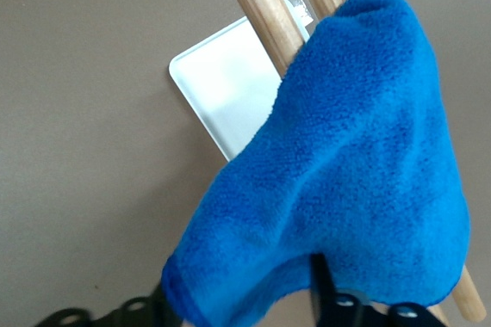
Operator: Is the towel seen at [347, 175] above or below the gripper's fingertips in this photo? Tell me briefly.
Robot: In the photo, the towel seen at [347, 175] is above the gripper's fingertips.
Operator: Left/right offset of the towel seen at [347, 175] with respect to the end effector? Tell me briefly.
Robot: 38 mm right, more or less.
